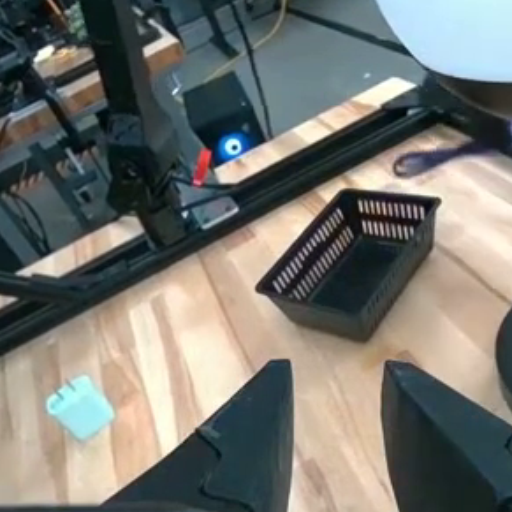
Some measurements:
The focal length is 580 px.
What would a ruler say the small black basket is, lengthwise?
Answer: Estimated 0.161 meters.
